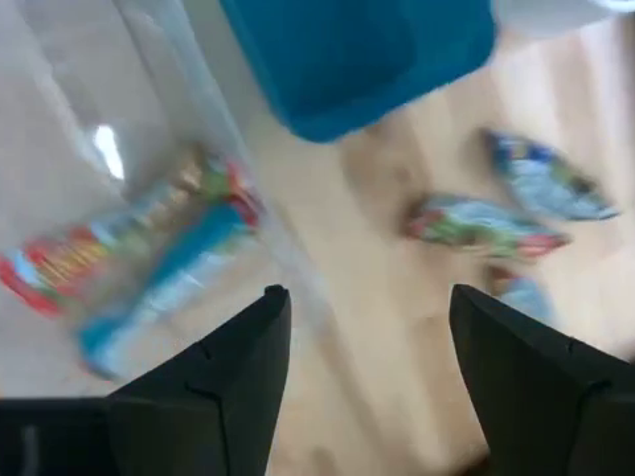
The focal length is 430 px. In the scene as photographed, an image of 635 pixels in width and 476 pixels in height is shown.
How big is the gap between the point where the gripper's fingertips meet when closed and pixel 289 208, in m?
0.182

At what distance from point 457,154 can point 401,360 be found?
16.1 centimetres

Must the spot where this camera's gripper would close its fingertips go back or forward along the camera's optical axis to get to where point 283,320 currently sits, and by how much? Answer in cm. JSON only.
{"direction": "back", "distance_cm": 1.9}

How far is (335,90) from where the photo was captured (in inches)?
10.76

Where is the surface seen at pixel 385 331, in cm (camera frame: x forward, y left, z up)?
(32.0, -5.1, -7.0)

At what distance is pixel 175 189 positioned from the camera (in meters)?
0.263

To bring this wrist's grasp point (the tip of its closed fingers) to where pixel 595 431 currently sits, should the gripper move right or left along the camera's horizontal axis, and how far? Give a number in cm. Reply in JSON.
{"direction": "right", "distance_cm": 2.1}

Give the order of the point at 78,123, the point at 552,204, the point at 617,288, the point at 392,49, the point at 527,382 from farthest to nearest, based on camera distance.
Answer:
the point at 617,288
the point at 552,204
the point at 392,49
the point at 78,123
the point at 527,382

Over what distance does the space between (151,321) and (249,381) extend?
0.213 meters

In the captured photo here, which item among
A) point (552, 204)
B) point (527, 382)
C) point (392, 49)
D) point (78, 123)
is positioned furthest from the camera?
point (552, 204)

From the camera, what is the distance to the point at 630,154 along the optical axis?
342 millimetres

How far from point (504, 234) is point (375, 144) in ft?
0.390

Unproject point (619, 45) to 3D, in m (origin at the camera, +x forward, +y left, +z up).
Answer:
(0.321, -0.237, 0.151)

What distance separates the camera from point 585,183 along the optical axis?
31.4cm

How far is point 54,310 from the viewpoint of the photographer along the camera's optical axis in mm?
259

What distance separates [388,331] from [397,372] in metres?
0.036

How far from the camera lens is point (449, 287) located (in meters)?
0.327

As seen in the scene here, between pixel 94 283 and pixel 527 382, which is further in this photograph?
pixel 94 283

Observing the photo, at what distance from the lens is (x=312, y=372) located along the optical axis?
31.1cm

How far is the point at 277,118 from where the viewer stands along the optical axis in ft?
0.872

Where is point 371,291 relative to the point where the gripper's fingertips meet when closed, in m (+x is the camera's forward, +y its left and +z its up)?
(0.202, -0.023, -0.020)

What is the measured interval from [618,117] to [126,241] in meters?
0.378

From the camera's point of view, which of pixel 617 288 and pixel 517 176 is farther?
pixel 617 288

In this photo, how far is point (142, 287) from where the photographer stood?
0.267 metres

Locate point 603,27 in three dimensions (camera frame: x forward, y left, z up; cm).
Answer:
(31.4, -21.9, 16.1)

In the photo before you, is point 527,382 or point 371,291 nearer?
point 527,382

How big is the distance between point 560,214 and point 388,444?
0.228 meters
